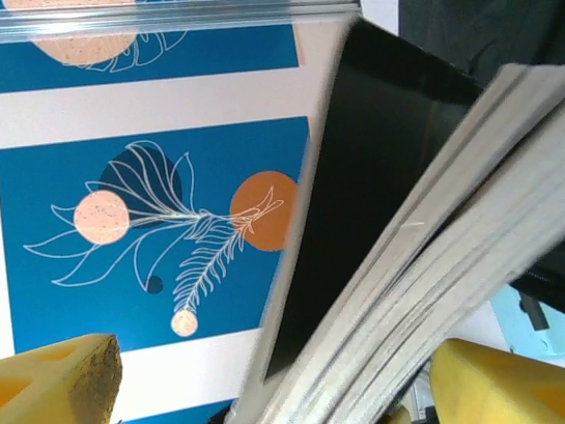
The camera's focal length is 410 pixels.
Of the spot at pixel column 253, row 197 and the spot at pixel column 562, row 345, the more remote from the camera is the spot at pixel column 253, row 197.
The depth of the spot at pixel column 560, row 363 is 18 in.
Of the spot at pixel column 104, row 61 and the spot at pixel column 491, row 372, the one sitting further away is the spot at pixel column 104, row 61.
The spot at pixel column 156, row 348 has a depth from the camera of 30 in.
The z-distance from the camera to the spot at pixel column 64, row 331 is 29 in.
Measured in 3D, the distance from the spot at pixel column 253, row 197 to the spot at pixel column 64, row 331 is 17 in.
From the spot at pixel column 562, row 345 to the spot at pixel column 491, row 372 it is 18 in.
